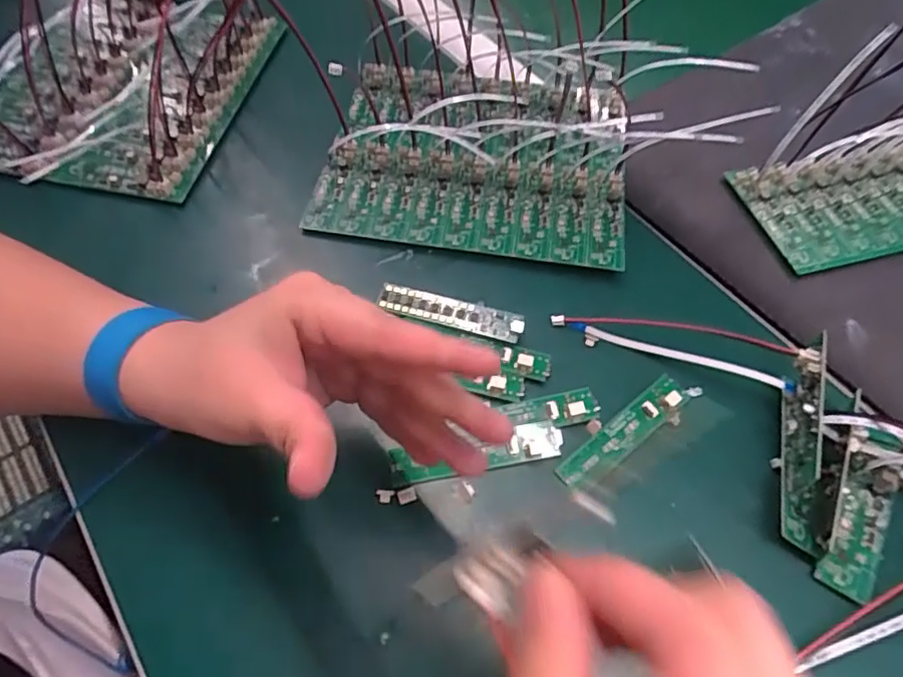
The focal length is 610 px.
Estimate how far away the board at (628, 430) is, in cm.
31.0
